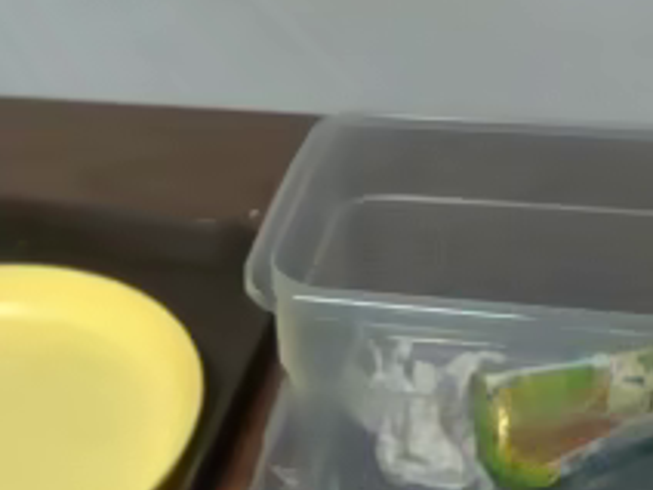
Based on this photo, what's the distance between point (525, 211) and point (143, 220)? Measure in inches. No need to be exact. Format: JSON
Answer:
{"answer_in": 8}
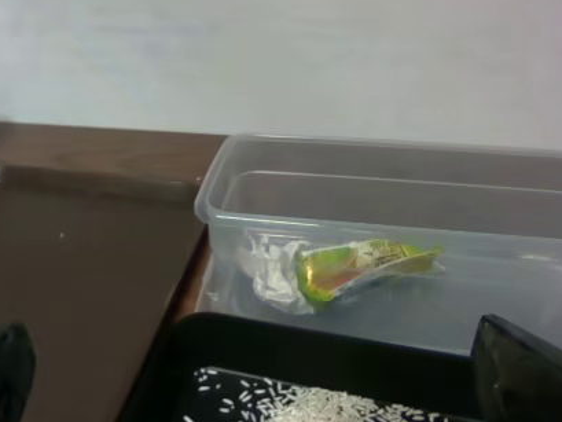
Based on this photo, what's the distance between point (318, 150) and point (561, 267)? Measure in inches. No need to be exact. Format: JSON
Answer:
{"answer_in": 8}
